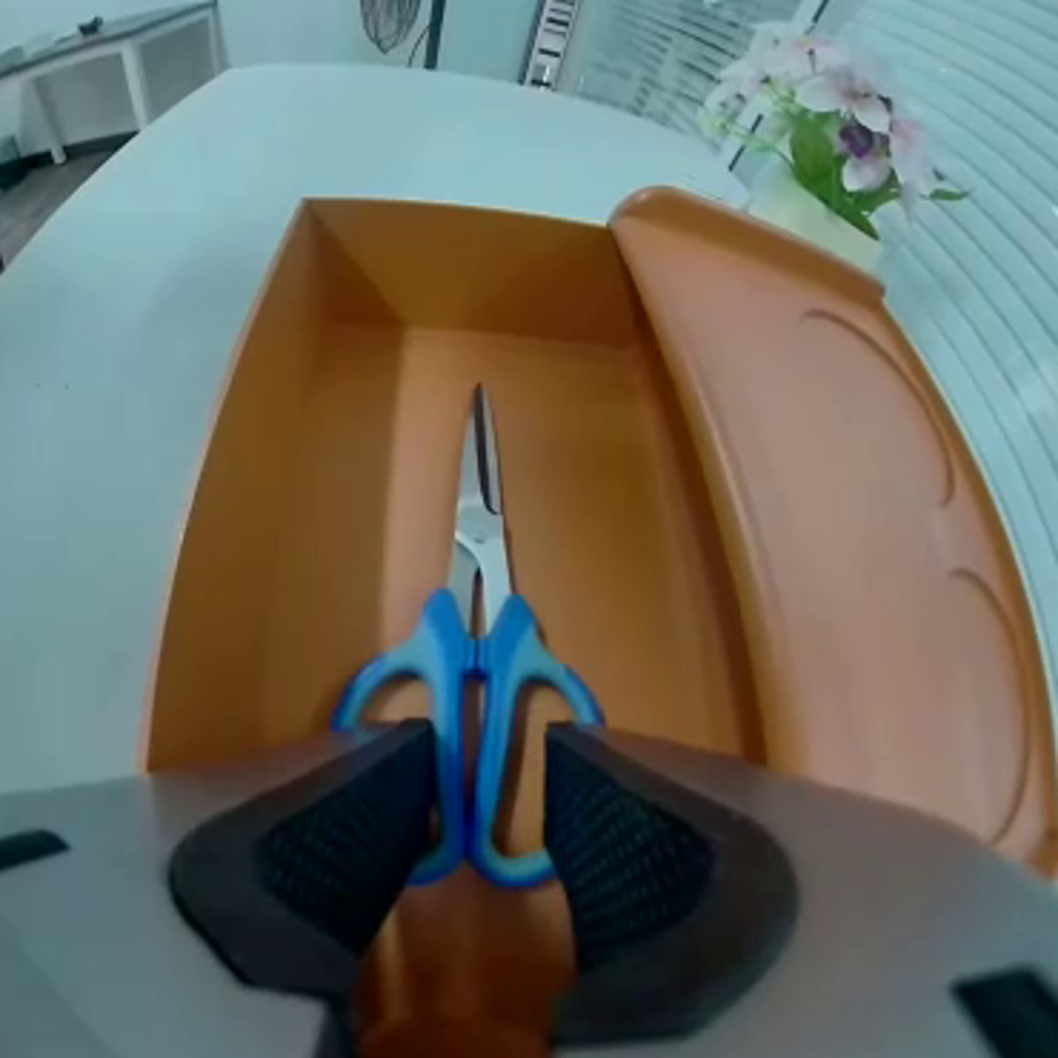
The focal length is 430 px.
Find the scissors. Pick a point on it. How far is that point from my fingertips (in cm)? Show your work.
Where the fingertips would meet: at (463, 723), depth ≈ 10.7 cm
Scissors: at (447, 656), depth ≈ 12.5 cm
Forward = object depth − fingertip depth = 12.5 − 10.7 = 1.8 cm
Right of the fingertips ≈ -0.6 cm
Down from the fingertips ≈ -1.2 cm
Distance = √(forward² + right² + down²) = √(1.8² + (-0.6)² + (-1.2)²) = 2.2 cm
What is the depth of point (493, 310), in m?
0.17
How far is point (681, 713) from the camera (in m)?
0.13
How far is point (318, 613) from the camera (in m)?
0.13
